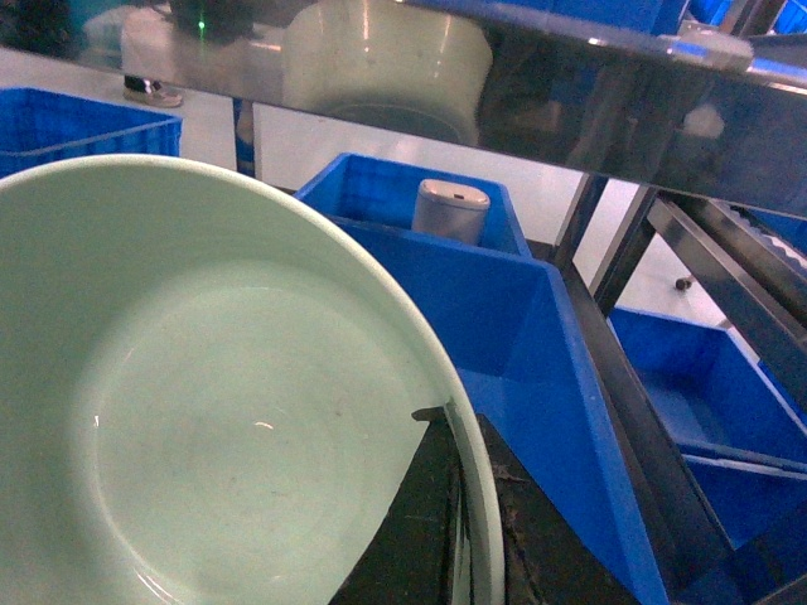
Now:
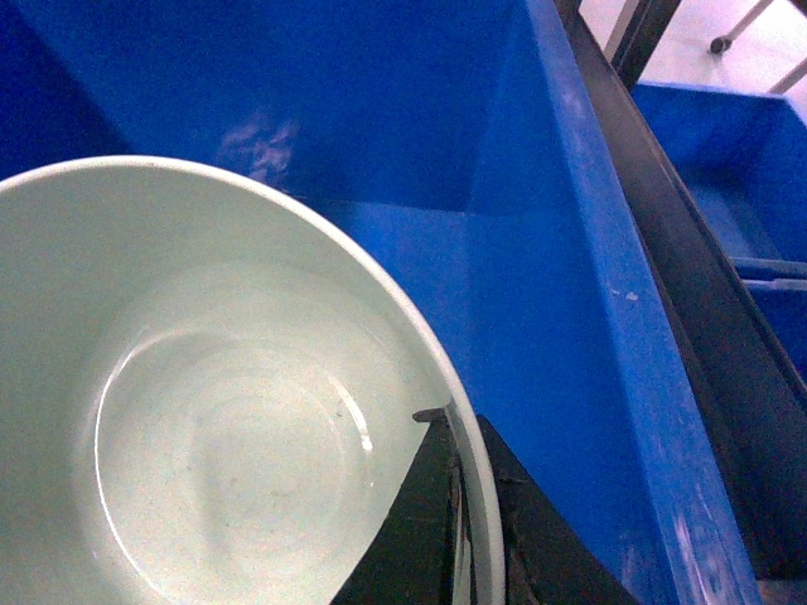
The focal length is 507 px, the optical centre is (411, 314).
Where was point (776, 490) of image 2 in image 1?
[685, 548]
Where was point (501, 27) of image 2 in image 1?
[533, 283]
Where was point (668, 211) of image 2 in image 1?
[628, 391]
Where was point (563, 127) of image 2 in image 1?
[565, 336]
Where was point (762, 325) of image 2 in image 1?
[677, 455]
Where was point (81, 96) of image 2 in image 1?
hidden
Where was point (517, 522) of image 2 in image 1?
on the gripper
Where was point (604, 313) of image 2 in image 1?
[581, 403]
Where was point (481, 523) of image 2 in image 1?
on the gripper
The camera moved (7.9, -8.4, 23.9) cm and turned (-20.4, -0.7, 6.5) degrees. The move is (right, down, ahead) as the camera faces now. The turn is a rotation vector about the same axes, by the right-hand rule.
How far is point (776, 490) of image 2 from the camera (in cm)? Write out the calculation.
In image 1: (685, 548)
Lens distortion: small
Without the rotation = (685, 548) rotated by (20.4, 0.7, -6.5) degrees = (684, 325)
Shift in y = 325 − 490 = -165 px
Pixels from centre = 325 − 314 = 11 px
Depth = (focal length × move down − pixels from centre × move ahead) ÷ shift = (507 × (-8.4) − 11 × 23.9) ÷ (-165) = (-4258.8 − 262.9) ÷ (-165) = -4521.7 ÷ (-165) = 27.4 cm
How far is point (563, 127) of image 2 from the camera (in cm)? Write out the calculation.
In image 1: (565, 336)
Lens distortion: small
Without the rotation = (565, 336) rotated by (20.4, 0.7, -6.5) degrees = (572, 131)
Shift in x = 572 − 563 = 9 px, too small to triangulate
Depth by eye ≈ 19.5 cm
